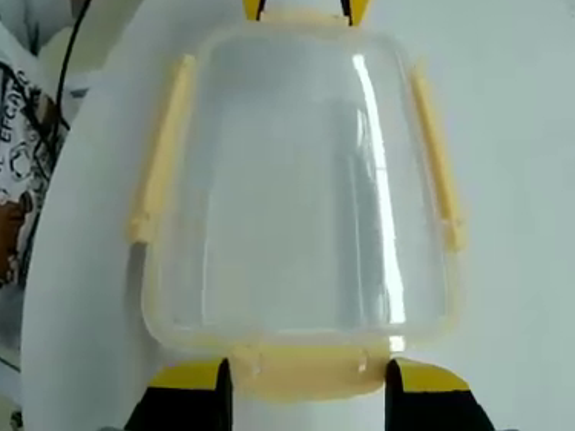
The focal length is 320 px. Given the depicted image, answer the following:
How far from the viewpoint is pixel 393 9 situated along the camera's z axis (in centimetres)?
34.2

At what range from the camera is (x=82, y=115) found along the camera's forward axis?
25.3 cm

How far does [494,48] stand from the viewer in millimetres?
333

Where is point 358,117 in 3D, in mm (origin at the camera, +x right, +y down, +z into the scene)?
(57, -81, 254)

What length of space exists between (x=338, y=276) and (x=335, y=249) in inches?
0.74

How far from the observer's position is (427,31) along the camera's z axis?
32.8cm

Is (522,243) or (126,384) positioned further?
(522,243)

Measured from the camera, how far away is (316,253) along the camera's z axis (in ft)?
0.686

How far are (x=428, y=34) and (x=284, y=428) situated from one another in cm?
42.3

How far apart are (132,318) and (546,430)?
1.080 feet

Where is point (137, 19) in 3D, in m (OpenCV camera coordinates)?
(-0.190, -0.242, 0.316)

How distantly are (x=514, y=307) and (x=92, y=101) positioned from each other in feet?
1.348

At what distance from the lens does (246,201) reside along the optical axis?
21.8cm

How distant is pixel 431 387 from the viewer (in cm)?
8.0

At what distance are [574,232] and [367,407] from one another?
260 millimetres

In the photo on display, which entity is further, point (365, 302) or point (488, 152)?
point (488, 152)

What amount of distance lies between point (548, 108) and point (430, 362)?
35.1 centimetres

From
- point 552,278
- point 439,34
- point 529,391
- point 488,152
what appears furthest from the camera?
point 439,34

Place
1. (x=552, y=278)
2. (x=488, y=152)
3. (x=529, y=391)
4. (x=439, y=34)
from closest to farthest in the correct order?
(x=529, y=391)
(x=552, y=278)
(x=488, y=152)
(x=439, y=34)

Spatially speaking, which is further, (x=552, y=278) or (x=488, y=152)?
(x=488, y=152)

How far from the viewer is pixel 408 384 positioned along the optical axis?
8.4 cm

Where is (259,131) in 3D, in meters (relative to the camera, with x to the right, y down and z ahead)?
(-0.022, -0.065, 0.243)

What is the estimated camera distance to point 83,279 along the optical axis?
0.195 meters
